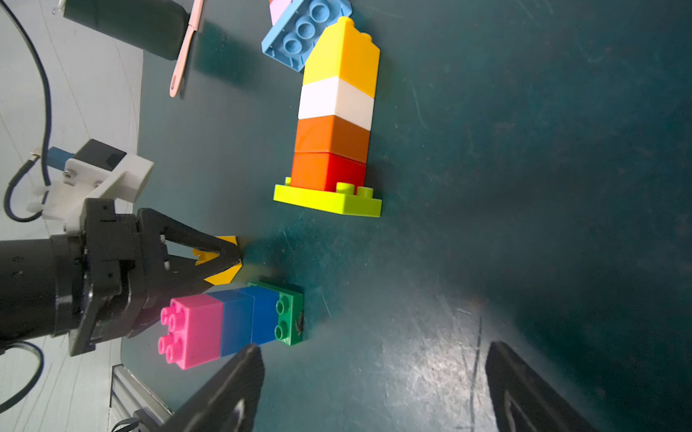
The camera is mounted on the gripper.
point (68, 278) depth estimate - 18cm.
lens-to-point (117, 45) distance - 64cm.
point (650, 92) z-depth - 9cm.
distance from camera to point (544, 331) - 10cm.
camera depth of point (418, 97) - 15cm.
